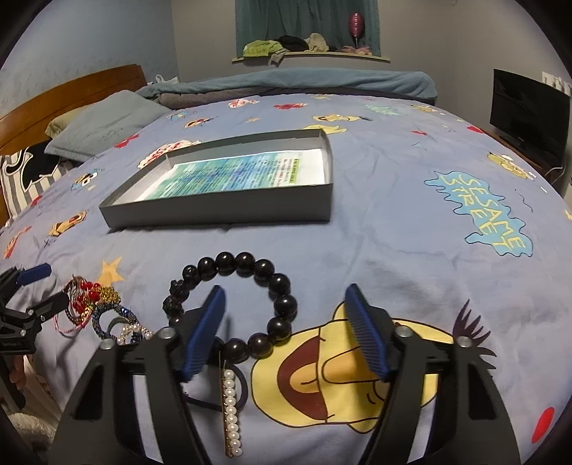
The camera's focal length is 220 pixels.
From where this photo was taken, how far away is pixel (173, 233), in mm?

~206 mm

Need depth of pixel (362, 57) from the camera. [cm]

~159.3 cm

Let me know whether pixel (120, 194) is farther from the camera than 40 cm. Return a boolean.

false

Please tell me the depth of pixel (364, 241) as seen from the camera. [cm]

~15.4 cm

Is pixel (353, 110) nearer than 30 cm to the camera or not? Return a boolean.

false

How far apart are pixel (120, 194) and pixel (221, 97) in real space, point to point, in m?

~1.036 m

